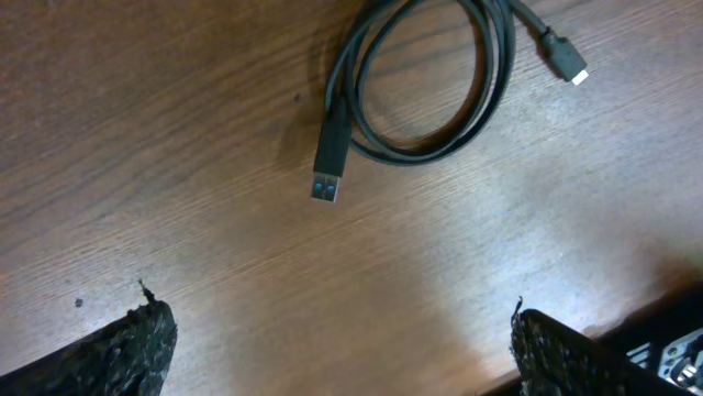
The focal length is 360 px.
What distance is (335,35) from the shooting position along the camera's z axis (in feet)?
0.52

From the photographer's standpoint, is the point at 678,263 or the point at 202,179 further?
the point at 678,263

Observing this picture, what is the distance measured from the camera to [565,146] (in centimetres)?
22.2

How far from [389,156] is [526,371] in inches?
4.69

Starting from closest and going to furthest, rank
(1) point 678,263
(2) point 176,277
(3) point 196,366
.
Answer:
(2) point 176,277 → (3) point 196,366 → (1) point 678,263

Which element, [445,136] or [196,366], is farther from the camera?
[196,366]

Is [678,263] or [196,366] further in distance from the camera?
[678,263]

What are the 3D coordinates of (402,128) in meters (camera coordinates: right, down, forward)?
(0.026, -0.037, 0.187)

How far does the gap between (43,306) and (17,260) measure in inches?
1.18

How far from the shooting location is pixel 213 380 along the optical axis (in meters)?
0.24

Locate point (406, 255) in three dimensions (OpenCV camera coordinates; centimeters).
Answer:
(3.5, 3.7, 23.0)

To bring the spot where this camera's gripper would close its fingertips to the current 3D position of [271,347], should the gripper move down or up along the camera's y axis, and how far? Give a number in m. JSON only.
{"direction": "down", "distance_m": 0.065}

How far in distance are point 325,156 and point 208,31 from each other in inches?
2.79

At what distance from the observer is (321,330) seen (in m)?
0.24

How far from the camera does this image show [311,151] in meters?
0.18

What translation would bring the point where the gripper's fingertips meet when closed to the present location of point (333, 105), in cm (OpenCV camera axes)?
(-0.8, -7.7, 7.1)

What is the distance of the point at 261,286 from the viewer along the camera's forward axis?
0.694ft

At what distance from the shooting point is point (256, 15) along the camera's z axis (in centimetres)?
14.6

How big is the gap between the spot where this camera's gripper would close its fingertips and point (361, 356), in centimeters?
19.1

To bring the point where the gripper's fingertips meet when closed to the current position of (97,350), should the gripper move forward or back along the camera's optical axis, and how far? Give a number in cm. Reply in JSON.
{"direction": "back", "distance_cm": 2.8}

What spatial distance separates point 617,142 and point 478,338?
7.05 inches

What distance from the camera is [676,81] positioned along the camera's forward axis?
220 mm

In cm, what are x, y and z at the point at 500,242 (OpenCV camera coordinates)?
(10.3, 3.0, 24.7)

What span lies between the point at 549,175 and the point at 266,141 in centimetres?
17.9

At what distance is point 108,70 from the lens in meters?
0.14

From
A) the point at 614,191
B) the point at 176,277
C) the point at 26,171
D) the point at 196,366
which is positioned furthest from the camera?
the point at 614,191

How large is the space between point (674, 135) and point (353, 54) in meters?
0.24
